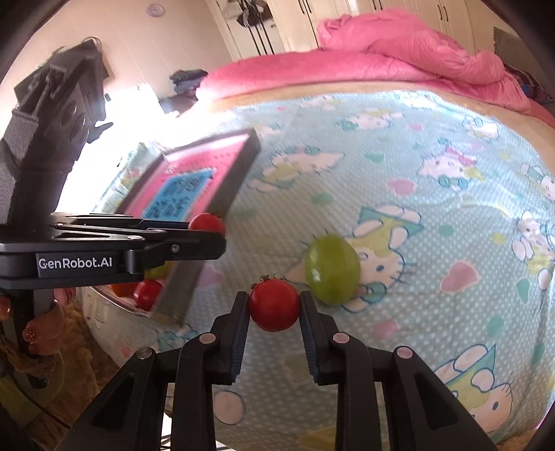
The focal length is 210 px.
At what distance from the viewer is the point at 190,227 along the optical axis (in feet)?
0.466

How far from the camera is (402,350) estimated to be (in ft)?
0.210

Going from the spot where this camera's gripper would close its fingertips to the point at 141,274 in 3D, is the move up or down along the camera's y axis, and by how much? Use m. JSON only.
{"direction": "up", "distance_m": 0.022}

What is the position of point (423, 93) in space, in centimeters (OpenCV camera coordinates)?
(31.5, -31.8, 28.6)

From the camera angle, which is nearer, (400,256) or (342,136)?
(400,256)

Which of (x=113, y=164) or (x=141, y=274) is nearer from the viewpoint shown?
(x=141, y=274)

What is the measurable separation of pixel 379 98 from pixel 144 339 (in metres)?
0.587

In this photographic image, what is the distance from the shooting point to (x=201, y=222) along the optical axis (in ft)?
0.470

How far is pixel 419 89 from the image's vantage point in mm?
381

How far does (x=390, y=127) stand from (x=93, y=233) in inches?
15.04

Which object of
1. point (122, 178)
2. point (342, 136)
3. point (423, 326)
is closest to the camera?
point (423, 326)

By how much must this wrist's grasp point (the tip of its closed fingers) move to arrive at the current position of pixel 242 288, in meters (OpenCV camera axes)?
(-0.030, 0.004, 0.055)

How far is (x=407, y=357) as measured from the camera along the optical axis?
60mm

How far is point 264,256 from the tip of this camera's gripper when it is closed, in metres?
0.073

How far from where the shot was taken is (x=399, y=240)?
164mm

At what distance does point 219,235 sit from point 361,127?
0.299 meters

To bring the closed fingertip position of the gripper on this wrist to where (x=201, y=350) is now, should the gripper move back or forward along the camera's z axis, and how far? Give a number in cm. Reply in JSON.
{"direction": "back", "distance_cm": 6.1}

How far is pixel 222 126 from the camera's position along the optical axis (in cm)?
44.2

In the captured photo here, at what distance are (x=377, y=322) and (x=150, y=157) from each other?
61.0 centimetres

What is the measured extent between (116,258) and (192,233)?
6.0 cm

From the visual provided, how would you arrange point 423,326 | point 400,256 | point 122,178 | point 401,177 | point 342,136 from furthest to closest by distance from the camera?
point 122,178
point 342,136
point 401,177
point 400,256
point 423,326

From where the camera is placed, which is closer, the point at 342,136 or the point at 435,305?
the point at 435,305

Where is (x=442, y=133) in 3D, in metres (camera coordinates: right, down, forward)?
(0.274, -0.180, 0.233)

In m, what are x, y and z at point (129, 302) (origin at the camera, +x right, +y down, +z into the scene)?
(-0.170, 0.070, 0.199)

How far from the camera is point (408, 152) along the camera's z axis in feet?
0.745

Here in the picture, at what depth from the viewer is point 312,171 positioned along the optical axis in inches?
9.89

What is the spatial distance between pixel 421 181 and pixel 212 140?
335mm
